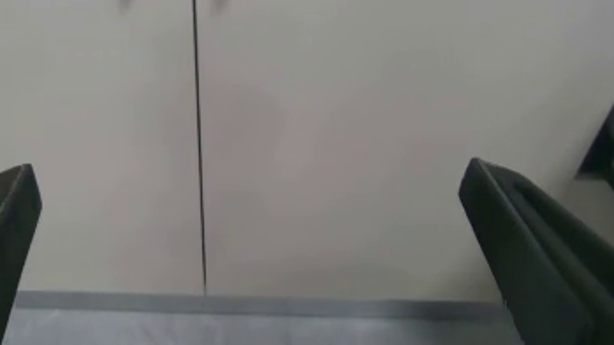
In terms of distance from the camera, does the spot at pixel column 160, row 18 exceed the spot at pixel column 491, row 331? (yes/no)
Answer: No.
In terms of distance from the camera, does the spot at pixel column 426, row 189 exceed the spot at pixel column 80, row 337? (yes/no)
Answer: No.
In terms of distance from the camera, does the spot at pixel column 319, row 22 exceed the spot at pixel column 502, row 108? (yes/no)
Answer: No.
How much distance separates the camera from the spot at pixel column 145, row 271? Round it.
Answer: About 76 cm.
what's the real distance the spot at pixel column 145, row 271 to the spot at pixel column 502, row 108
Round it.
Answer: About 48 cm.
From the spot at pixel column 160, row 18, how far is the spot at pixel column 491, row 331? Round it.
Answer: About 73 cm.
